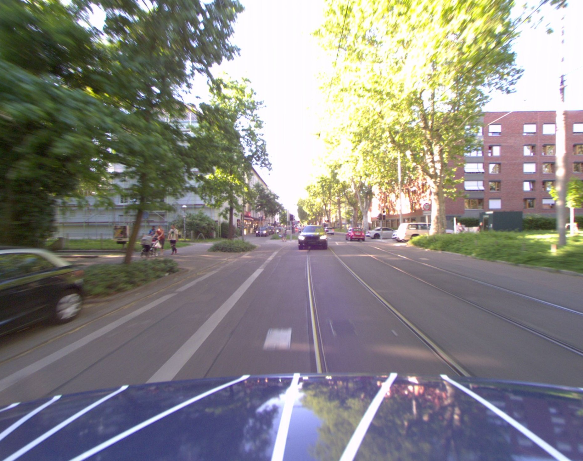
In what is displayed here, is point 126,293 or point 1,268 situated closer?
point 1,268

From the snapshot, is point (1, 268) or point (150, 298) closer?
point (1, 268)

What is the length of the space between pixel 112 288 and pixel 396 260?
1107cm

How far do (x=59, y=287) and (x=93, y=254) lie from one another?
15.5 m

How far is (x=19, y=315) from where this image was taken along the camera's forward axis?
4.31 m

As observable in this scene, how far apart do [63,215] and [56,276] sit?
11903 mm

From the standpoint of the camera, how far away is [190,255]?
17174mm

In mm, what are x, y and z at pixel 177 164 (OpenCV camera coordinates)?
(-3442, -2034, 8879)

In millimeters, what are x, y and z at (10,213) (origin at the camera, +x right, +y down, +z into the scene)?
(-9873, -585, 10403)

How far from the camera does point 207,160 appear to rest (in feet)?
33.0

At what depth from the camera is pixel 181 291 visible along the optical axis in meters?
8.31

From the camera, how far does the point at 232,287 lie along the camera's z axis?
8445 mm

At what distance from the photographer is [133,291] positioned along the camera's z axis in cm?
791

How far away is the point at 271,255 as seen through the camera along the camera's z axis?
1715 centimetres

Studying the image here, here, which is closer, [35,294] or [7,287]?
[7,287]

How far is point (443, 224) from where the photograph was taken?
22.0 meters

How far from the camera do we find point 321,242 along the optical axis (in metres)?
19.9

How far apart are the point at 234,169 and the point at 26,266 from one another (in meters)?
19.5

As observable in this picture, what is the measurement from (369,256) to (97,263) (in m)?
13.6

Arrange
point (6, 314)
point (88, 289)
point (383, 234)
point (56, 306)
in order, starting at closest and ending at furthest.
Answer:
point (6, 314), point (56, 306), point (88, 289), point (383, 234)

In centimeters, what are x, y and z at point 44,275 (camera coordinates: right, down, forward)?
(-410, 75, 491)

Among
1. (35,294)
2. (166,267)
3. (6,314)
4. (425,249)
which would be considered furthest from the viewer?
(425,249)

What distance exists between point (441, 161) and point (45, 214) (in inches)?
943
